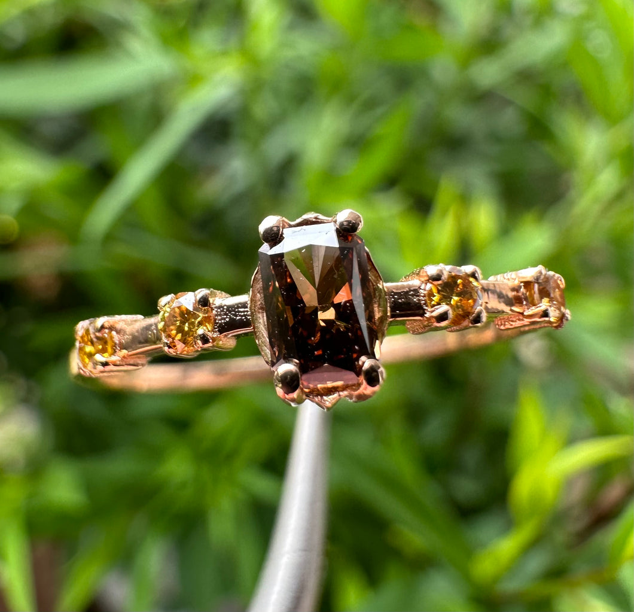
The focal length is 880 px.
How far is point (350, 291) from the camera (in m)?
0.033
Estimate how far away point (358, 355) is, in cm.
3.3
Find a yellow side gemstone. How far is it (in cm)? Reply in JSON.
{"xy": [183, 323], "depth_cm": 3.5}
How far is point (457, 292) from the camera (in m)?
0.034
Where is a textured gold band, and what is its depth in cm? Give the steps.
Location: (234, 318)
Endpoints: (70, 356), (561, 295)
Span in pixels = √((561 − 70)² + (356 − 295)²) = 495 px
True span ≈ 2.0 cm
Depth = focal length × true span / span in pixels = 880 × 2.0 / 495 = 3.6 cm
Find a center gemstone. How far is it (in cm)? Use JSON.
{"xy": [319, 306], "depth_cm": 3.3}
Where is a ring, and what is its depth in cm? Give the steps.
Location: (317, 316)
Endpoints: (78, 342), (561, 285)
Span in pixels = √((561 − 78)² + (342 − 285)²) = 486 px
True span ≈ 1.9 cm
Depth = focal length × true span / span in pixels = 880 × 1.9 / 486 = 3.4 cm
